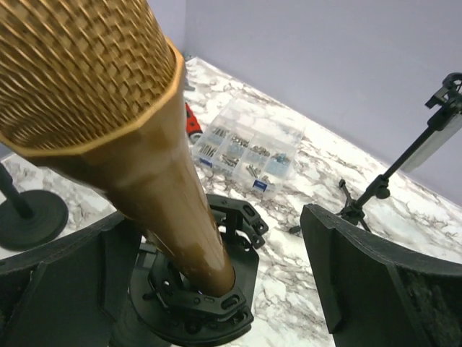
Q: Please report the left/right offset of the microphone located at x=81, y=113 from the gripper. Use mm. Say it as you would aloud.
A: left twenty-seven millimetres
